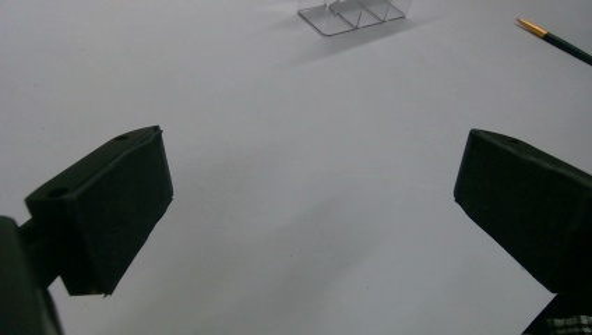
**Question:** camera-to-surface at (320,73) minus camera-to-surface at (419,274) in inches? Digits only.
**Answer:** 4.1

